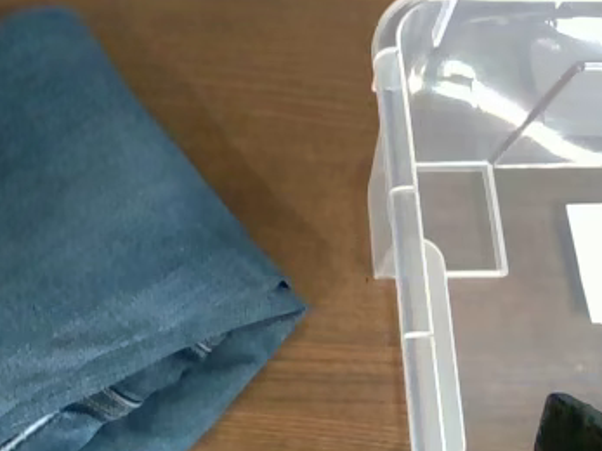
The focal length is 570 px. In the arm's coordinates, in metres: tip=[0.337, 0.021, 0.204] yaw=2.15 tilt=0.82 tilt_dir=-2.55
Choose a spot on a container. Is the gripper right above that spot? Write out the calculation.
Container: at (573, 98)
Spot straight below the gripper: (271, 438)
Gap right in the picture ≈ 0.149 m
Gap up in the picture ≈ 0.158 m
Picture right, in the arm's axes = (cos(yaw), sin(yaw)) = (cos(2.15), sin(2.15)) = (-0.547, 0.837)
Picture up, in the arm's axes = (-sin(yaw), cos(yaw)) = (-0.837, -0.547)
Move = gap right × picture right + gap up × picture up = 0.149 × (-0.547, 0.837) + 0.158 × (-0.837, -0.547) = (-0.214, 0.038) m
New position = tip + move = (0.337, 0.021) + (-0.214, 0.038) = (0.123, 0.059) m
Length of the move = √((-0.214)² + 0.038²) = 0.217 m
Lined up (within 0.02 m)? 0.217 ≥ 0.02, so no
